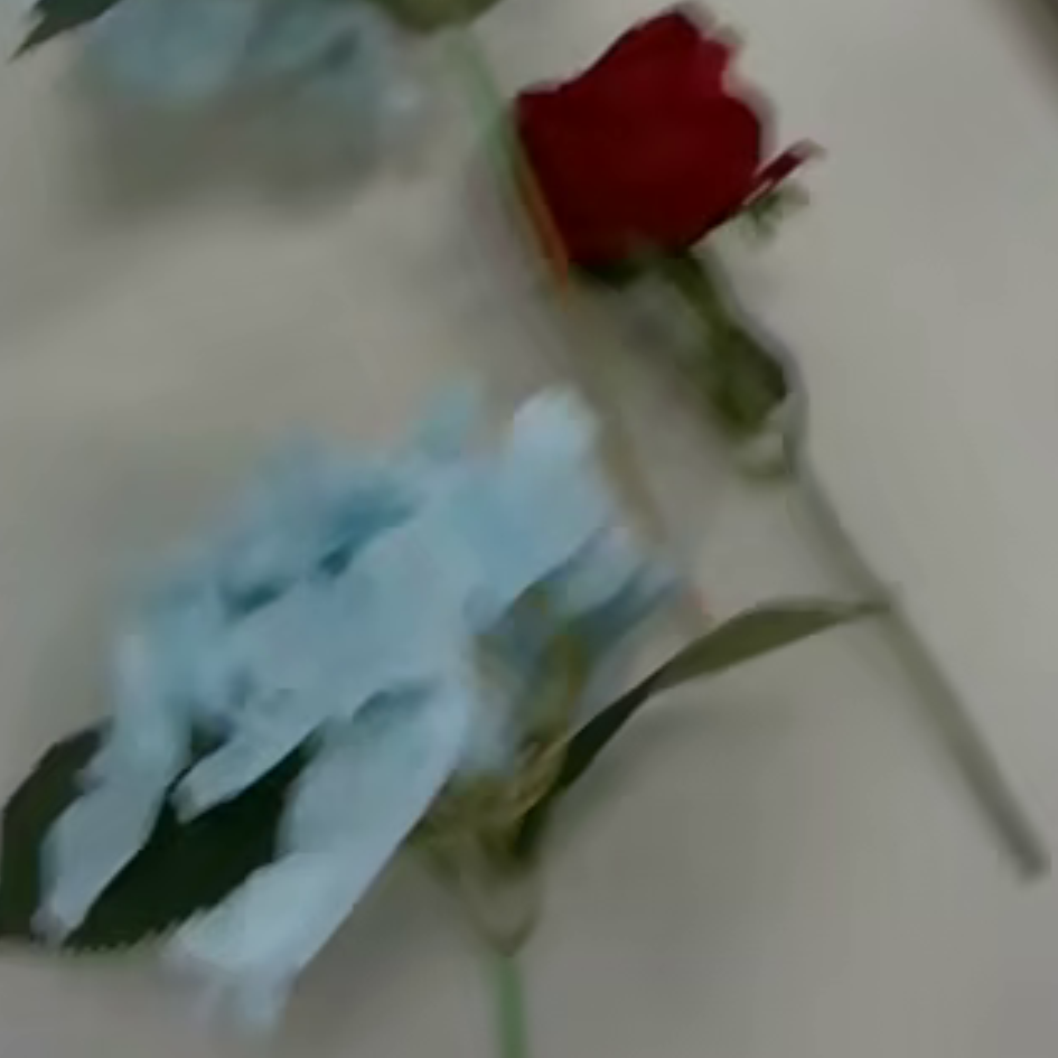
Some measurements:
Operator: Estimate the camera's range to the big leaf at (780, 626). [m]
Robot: 0.394 m
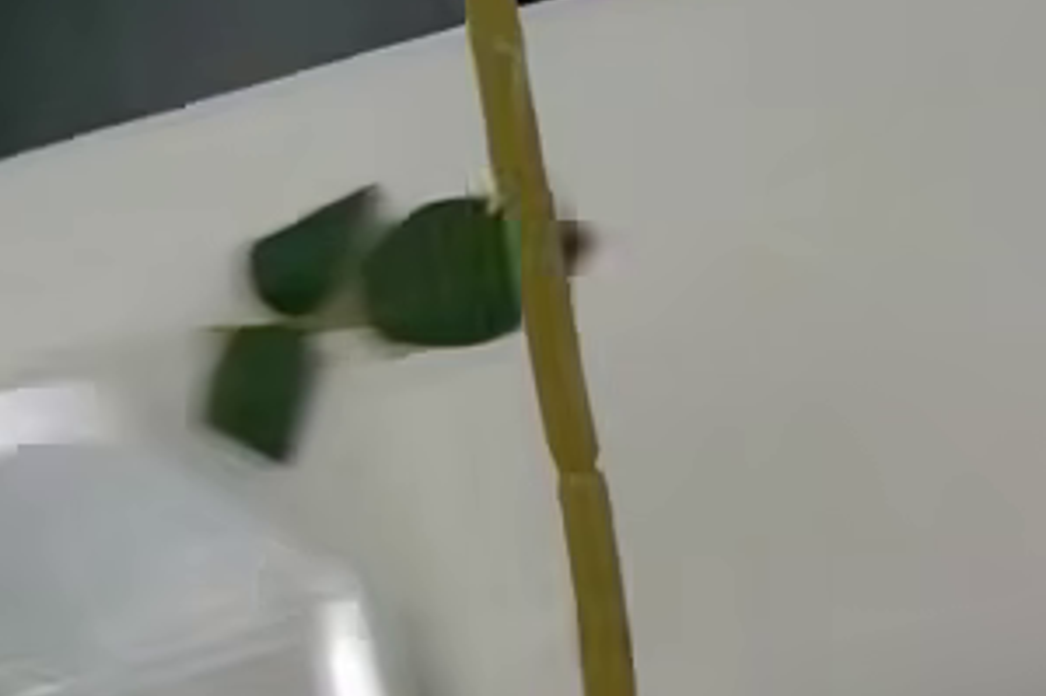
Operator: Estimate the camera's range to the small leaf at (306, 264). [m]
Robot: 0.407 m
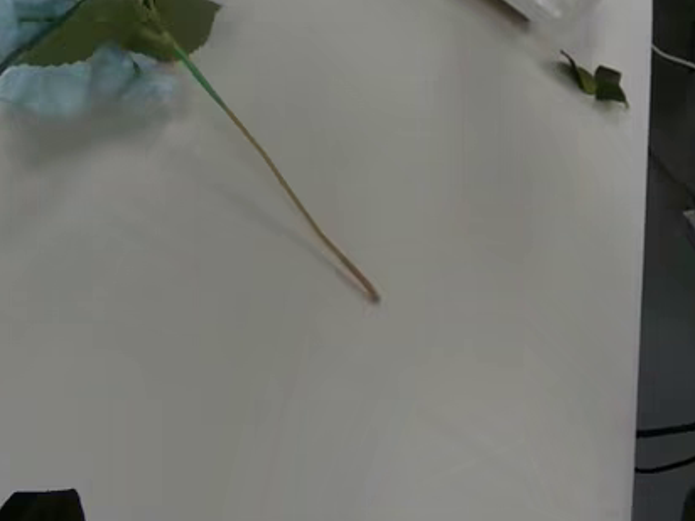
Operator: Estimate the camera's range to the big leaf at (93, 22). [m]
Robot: 0.373 m
